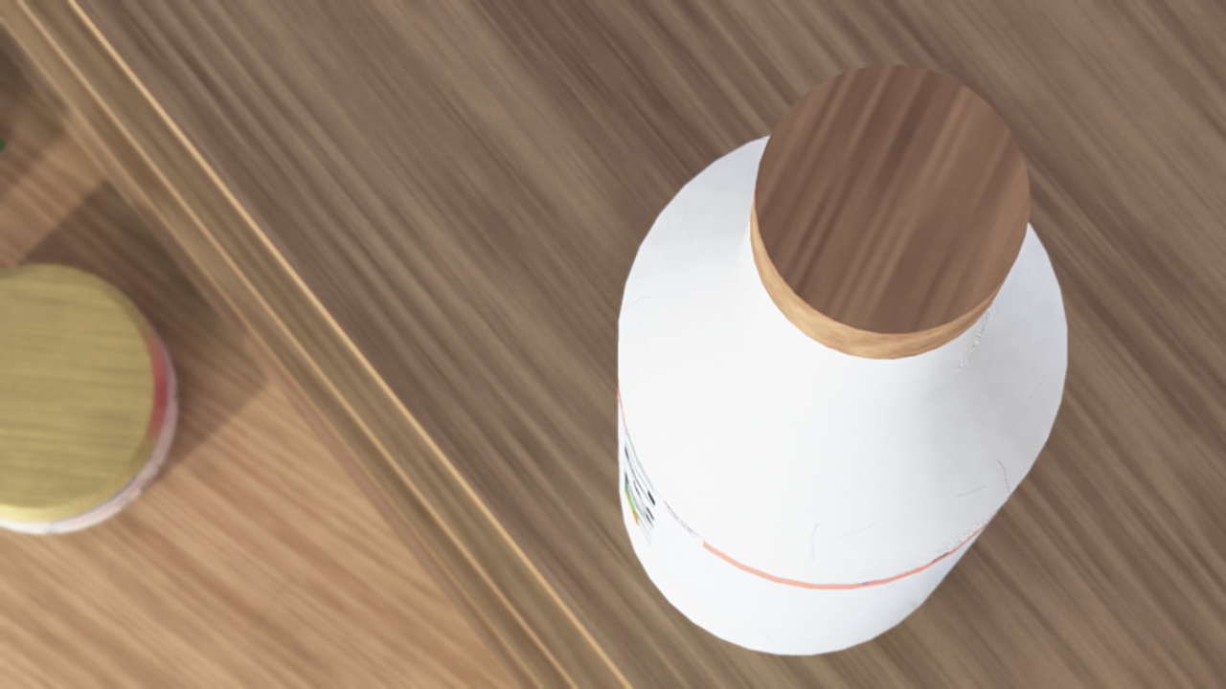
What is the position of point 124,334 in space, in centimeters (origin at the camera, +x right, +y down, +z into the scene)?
(-15.8, -0.3, 119.7)

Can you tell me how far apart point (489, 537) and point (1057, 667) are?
8.70 inches

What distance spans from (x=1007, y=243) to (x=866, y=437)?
61 mm

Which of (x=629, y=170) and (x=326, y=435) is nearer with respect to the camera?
(x=629, y=170)

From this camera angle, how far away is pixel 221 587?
121.9 centimetres

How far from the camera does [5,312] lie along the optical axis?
119.9 cm

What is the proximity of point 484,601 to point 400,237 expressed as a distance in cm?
38.2

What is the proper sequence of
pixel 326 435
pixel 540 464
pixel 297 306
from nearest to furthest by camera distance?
1. pixel 540 464
2. pixel 297 306
3. pixel 326 435

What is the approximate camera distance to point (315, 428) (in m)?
1.210

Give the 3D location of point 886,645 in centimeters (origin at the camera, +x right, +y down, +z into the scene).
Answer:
(4.6, 5.1, 62.6)

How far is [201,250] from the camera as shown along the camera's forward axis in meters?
1.026

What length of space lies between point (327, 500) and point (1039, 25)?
2.010 feet

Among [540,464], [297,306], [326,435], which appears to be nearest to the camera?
[540,464]

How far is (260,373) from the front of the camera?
1231 mm

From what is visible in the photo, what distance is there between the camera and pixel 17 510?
1188mm

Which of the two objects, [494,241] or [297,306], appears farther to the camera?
[297,306]

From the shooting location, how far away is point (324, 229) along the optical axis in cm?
63.8

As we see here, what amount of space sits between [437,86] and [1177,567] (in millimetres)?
151

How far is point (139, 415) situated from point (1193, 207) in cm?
61.1

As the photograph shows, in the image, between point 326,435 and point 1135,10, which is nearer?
point 1135,10

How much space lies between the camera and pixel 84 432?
119.2 centimetres

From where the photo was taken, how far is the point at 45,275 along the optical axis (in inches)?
47.27

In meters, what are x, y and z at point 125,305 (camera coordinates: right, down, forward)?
(-0.158, -0.013, 1.201)
